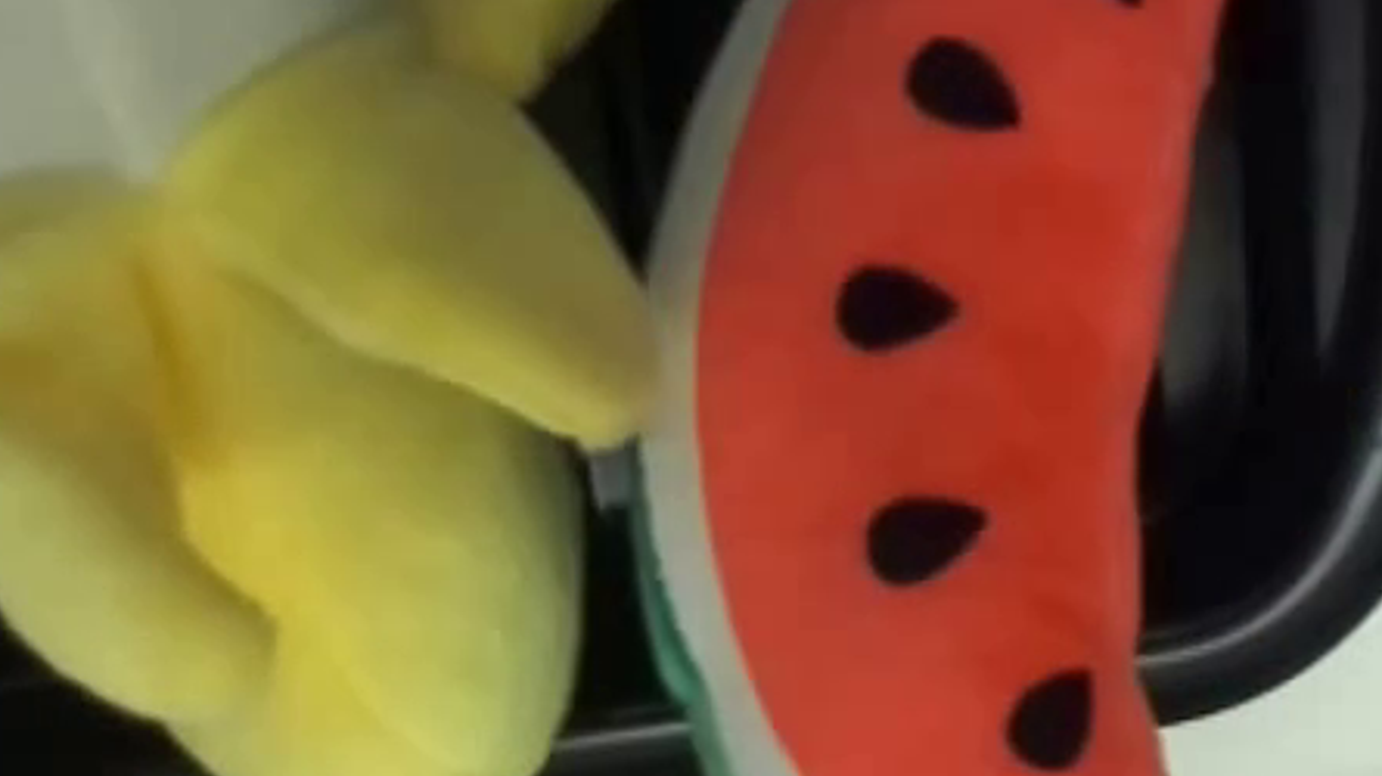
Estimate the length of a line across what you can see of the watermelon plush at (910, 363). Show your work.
Real span ≈ 4.4 cm
Edge pixels: (667, 351), (1148, 376)
Span in pixels = √((1148 - 667)² + (376 - 351)²) = 482 px
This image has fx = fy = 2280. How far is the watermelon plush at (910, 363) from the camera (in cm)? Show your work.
Depth = focal length · real span / span in pixels = 2280 · 4.4 / 482 = 20.8 cm
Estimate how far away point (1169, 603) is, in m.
0.27
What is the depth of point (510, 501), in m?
0.23
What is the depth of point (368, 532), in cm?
21.6
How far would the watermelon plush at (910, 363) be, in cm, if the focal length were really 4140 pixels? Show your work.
Depth = focal length · real span / span in pixels = 4140 · 4.4 / 482 = 37.8 cm
